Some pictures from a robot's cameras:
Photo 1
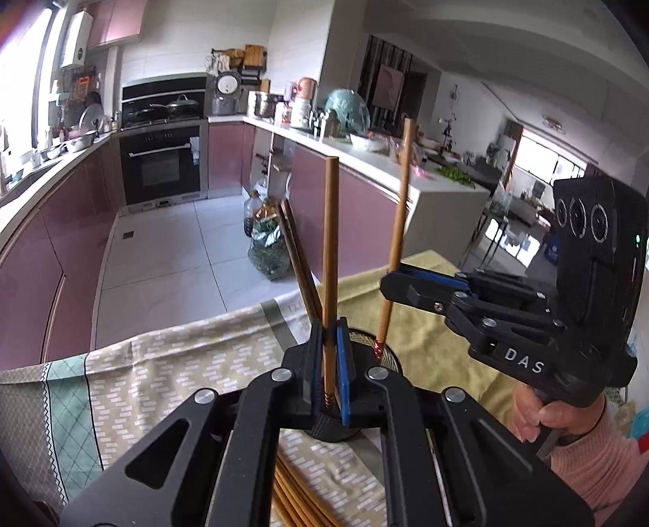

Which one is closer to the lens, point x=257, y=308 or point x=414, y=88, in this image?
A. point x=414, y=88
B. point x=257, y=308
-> B. point x=257, y=308
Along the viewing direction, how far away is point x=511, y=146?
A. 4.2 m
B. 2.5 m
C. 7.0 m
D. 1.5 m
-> A. 4.2 m
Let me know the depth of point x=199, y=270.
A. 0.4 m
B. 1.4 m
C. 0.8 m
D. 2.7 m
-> B. 1.4 m
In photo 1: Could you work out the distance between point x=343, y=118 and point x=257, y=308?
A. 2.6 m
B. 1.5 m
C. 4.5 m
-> B. 1.5 m
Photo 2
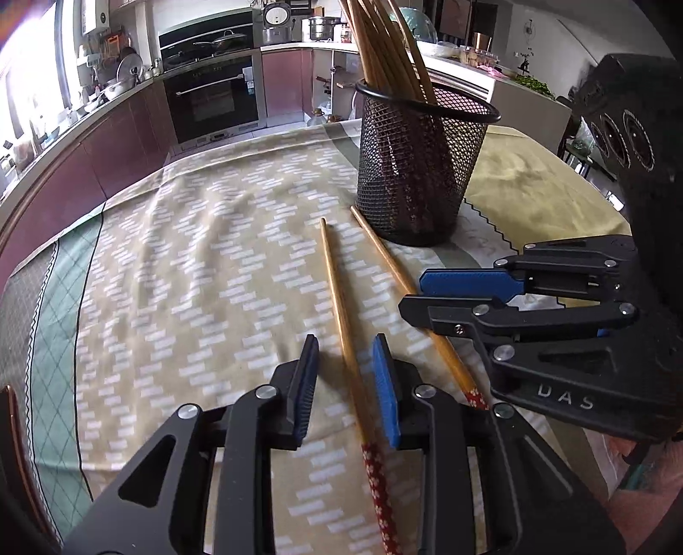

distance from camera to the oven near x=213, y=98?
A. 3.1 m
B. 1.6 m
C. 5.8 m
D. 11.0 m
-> B. 1.6 m
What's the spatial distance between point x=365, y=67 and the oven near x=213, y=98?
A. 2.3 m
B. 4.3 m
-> A. 2.3 m
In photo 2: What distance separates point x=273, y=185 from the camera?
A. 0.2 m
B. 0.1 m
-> A. 0.2 m
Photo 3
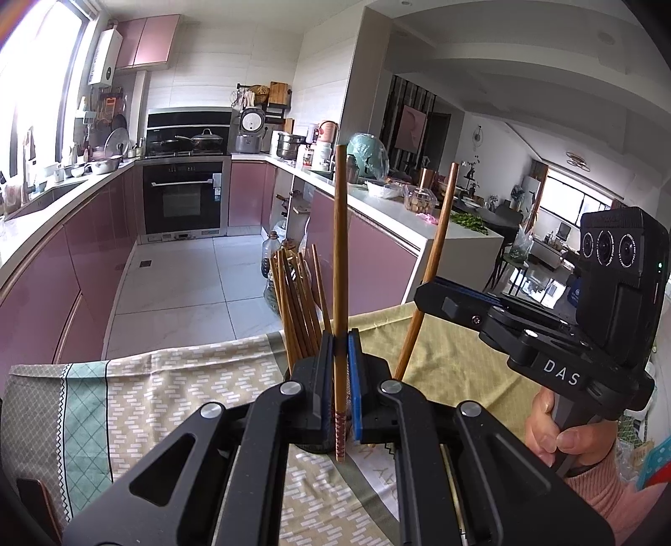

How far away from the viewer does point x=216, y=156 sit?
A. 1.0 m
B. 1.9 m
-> B. 1.9 m
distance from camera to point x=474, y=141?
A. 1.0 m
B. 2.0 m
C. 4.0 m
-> C. 4.0 m
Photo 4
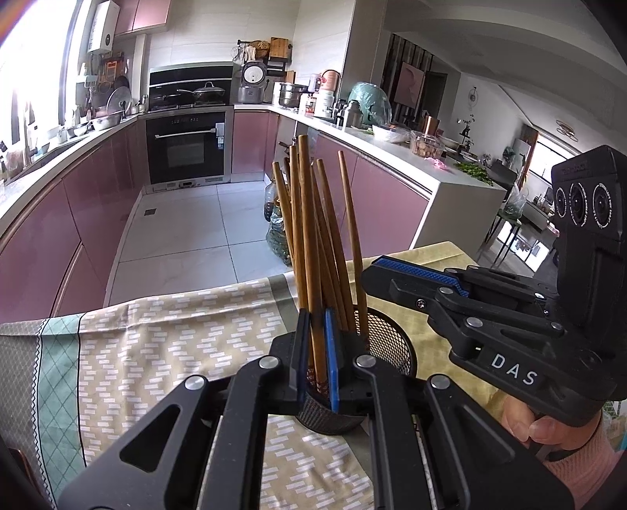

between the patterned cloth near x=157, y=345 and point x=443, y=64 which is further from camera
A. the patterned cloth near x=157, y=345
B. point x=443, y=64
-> B. point x=443, y=64
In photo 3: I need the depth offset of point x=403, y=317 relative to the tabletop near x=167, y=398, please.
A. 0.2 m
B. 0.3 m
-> B. 0.3 m
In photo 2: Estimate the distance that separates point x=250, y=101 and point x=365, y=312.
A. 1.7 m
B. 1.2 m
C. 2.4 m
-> C. 2.4 m
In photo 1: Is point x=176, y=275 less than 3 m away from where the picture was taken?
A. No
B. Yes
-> B. Yes
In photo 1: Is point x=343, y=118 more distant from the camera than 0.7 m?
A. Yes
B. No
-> A. Yes
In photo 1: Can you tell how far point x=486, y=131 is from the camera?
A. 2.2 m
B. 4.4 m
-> B. 4.4 m
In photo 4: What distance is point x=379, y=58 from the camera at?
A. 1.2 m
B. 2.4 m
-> B. 2.4 m
